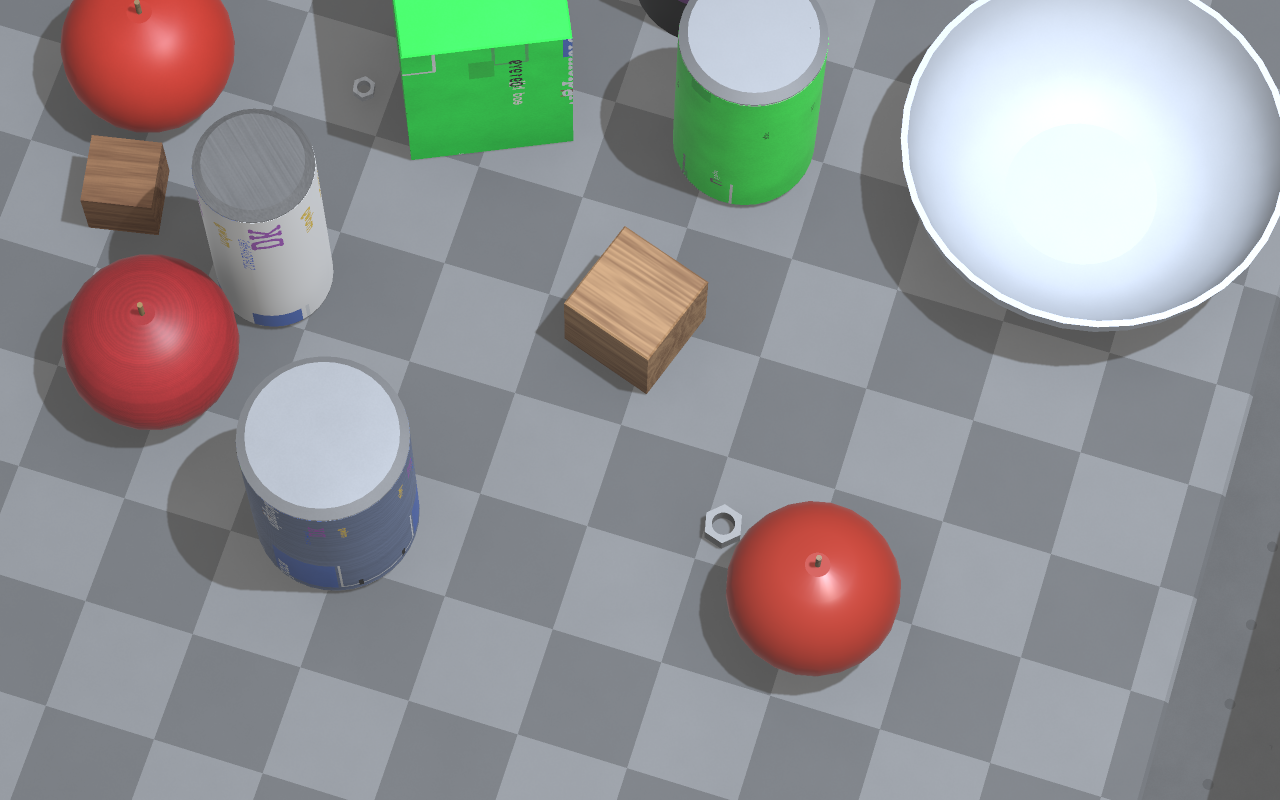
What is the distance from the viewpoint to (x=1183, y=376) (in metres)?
1.778

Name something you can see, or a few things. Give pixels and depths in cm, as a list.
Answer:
- can (748, 95): 169.0 cm

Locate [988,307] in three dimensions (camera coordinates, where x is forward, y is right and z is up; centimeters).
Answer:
(178.8, 16.1, 4.3)

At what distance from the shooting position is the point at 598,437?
69.45 inches

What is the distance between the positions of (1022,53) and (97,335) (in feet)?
1.471

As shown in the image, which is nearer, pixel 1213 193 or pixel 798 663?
pixel 798 663

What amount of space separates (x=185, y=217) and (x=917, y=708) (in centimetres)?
40.7

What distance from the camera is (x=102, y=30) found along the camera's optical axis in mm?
1752

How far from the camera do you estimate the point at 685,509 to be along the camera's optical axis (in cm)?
175.3

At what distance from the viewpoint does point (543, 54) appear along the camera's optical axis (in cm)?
171.8

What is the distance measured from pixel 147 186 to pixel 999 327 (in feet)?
1.296

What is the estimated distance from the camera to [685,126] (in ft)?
5.753

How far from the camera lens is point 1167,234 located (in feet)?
5.889

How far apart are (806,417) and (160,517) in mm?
296

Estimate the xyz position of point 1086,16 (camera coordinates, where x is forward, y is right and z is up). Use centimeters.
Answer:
(180.0, 20.7, 17.8)

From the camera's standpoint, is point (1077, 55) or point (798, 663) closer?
point (798, 663)

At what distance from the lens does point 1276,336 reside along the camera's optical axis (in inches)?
99.39
